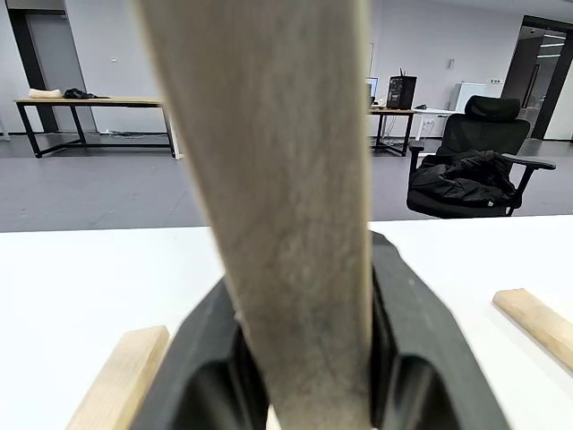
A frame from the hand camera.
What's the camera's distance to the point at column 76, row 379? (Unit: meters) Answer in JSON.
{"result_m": 0.216}
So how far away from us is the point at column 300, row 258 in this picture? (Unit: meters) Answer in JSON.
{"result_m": 0.053}
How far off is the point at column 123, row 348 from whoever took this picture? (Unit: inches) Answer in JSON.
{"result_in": 8.9}
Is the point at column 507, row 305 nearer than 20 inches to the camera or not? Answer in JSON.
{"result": true}
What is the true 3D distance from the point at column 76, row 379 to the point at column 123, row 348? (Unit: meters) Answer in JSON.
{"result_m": 0.039}
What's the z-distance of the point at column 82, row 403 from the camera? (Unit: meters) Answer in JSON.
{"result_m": 0.185}
